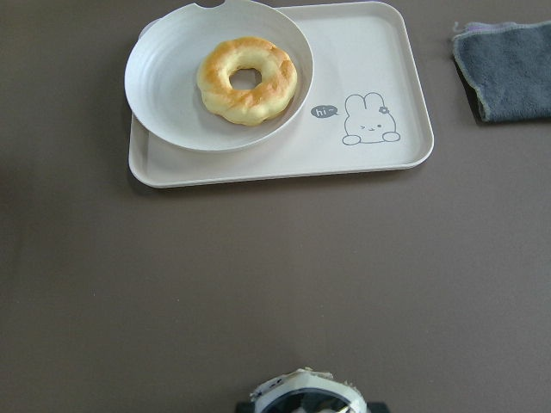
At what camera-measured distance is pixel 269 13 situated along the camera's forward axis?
1.472 feet

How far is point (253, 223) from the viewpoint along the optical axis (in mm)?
383

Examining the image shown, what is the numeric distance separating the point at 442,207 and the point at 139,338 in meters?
0.30

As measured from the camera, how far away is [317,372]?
332 mm

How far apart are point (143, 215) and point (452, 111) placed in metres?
0.34

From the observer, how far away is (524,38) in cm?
44.4

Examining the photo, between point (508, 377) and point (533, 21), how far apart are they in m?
0.40

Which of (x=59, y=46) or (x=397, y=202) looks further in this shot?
(x=59, y=46)

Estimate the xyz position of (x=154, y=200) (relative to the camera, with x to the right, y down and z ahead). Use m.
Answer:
(-0.121, -0.004, 0.395)

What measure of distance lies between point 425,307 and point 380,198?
0.11 m

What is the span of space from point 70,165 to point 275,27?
0.27 metres

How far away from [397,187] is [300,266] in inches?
4.91

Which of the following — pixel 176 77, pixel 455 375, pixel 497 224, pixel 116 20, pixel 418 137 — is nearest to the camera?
pixel 455 375

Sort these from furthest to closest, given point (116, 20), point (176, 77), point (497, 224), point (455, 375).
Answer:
point (116, 20), point (176, 77), point (497, 224), point (455, 375)

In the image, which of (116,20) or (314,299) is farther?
(116,20)

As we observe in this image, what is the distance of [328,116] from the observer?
42.3cm

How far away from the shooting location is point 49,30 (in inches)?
19.02

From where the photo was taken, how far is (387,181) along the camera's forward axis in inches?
15.56

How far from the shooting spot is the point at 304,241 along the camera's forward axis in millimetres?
374

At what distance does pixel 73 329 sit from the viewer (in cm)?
35.0

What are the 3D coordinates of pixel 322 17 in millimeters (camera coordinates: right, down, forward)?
(55, -224, 475)

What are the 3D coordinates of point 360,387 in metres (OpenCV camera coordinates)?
(0.069, 0.150, 0.327)

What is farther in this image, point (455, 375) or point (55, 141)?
point (55, 141)
